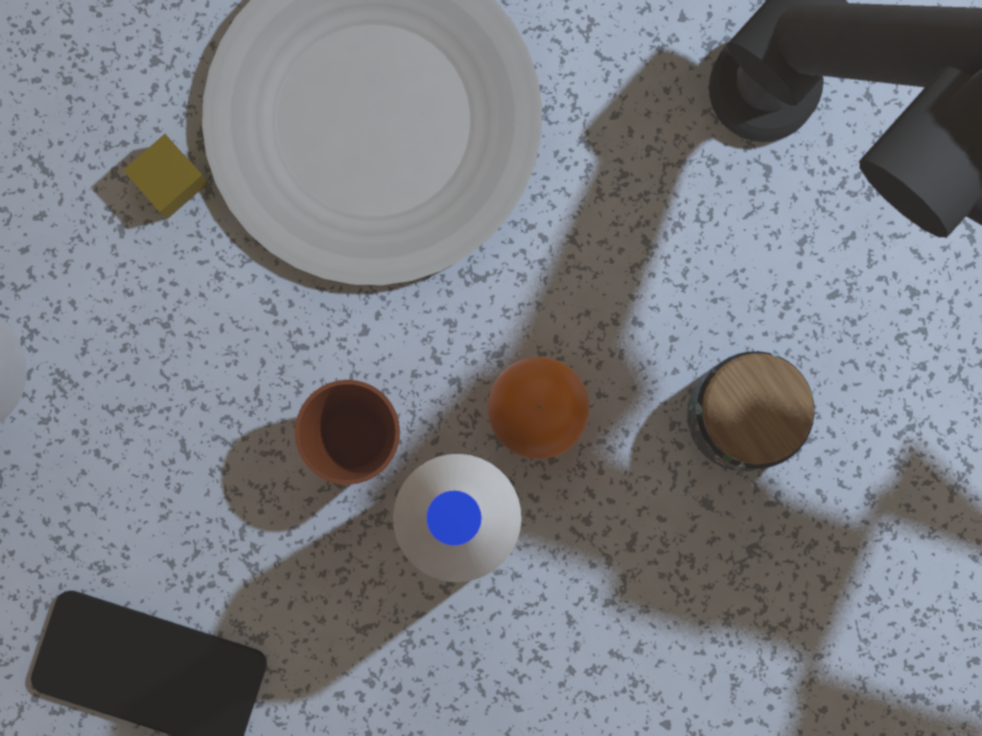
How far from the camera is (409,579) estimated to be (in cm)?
154.6

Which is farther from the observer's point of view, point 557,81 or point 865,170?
point 557,81

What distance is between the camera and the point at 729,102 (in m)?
1.532

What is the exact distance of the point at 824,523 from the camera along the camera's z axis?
1.549m

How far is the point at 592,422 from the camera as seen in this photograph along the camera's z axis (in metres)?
1.553

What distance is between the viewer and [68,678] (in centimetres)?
153.4

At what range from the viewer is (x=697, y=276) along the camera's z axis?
1.560 meters

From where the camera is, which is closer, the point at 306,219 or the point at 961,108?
the point at 961,108

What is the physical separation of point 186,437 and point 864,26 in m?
0.558

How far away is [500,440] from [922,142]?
1.611 ft

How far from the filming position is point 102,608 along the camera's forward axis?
1.537 metres

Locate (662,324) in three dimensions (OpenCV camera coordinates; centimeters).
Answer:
(11.6, -3.0, 155.8)

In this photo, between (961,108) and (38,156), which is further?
(38,156)

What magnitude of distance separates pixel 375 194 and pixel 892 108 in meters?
0.357

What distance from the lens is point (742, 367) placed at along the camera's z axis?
4.785 ft

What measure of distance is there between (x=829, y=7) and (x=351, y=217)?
387 mm

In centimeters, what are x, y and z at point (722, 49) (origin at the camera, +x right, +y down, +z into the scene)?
(15.5, -21.3, 153.8)
